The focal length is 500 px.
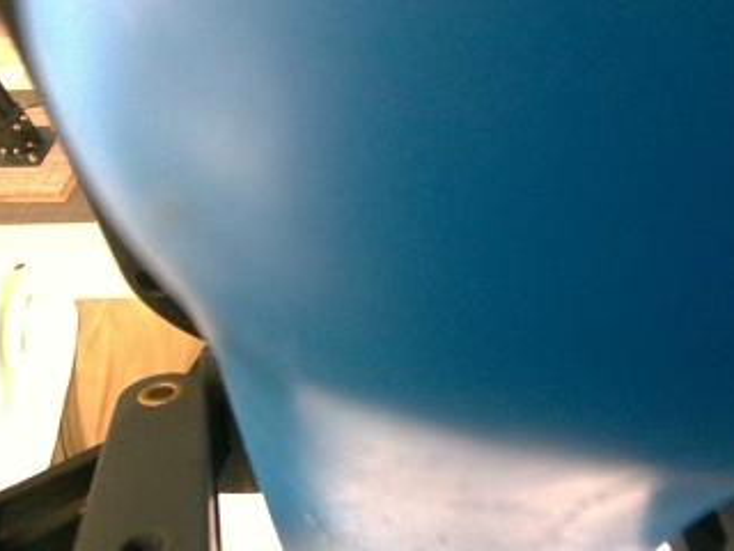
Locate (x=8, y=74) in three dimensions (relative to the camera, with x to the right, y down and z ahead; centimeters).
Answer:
(-124.2, -69.5, 171.9)

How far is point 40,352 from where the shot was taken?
34.6 centimetres

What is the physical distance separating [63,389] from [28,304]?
0.265 feet

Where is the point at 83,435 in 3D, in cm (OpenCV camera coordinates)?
(-19.4, 10.9, 34.2)

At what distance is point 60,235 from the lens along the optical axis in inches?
48.79

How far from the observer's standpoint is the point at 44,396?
1.083 ft

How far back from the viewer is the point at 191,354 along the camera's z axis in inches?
15.39

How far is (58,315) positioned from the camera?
1.222 feet

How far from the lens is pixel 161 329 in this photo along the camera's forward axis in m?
0.394

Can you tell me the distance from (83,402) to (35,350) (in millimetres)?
49

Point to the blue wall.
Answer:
[526, 230]

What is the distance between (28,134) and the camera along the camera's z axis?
142.8cm

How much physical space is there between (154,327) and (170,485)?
14.35 inches

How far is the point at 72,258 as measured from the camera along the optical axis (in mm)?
1194
